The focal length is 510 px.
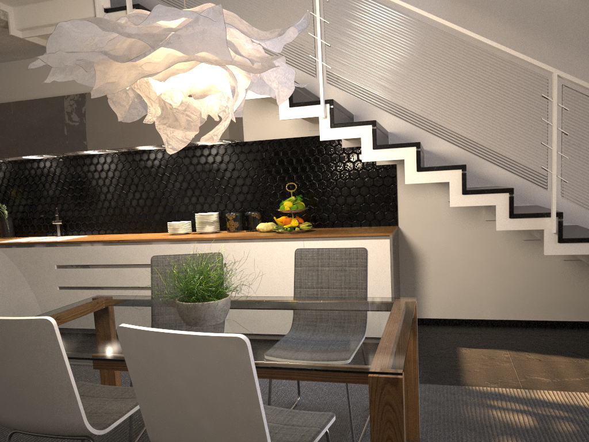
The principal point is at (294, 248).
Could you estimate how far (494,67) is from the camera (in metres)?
3.23

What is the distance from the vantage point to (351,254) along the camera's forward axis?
2.86 m

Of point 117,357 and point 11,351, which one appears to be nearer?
point 11,351

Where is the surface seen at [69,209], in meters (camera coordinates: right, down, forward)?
(-2.36, -0.42, 5.34)

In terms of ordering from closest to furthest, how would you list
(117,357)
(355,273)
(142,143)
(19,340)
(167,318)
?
(19,340) < (117,357) < (167,318) < (355,273) < (142,143)

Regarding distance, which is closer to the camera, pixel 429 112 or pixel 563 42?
pixel 429 112

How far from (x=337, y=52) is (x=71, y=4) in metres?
2.17

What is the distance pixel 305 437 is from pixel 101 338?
926 mm

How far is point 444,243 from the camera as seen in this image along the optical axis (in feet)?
14.3

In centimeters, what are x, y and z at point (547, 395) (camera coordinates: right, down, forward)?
(146, 84, 294)

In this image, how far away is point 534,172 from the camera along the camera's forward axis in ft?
10.7

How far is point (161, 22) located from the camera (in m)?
1.99

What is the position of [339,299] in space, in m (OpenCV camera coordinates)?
(0.22, 0.25, 2.50)

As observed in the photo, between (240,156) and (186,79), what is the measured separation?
2807 millimetres

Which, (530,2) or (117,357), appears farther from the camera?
(530,2)

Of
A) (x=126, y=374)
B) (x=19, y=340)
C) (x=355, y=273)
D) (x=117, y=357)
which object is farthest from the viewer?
(x=126, y=374)

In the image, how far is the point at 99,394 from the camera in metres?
2.14

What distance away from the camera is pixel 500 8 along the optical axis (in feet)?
13.2

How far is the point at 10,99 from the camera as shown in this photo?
538cm

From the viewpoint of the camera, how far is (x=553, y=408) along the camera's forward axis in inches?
109

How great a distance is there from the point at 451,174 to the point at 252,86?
1604 millimetres

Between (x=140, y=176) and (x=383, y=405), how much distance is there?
13.6 feet

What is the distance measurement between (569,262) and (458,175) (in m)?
1.46
